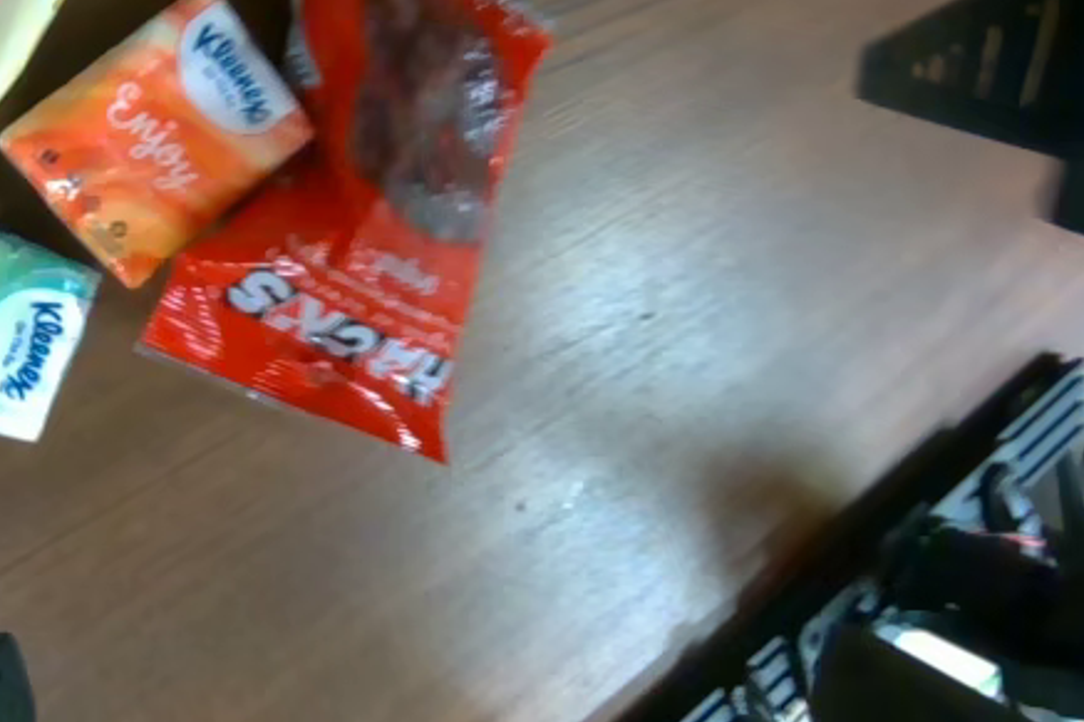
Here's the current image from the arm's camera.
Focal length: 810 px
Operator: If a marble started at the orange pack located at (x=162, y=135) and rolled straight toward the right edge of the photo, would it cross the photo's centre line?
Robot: yes
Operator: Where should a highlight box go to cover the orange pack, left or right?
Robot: left
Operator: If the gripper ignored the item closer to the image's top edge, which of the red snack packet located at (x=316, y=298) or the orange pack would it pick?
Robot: the red snack packet
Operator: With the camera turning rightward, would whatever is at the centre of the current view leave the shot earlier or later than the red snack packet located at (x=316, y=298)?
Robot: later
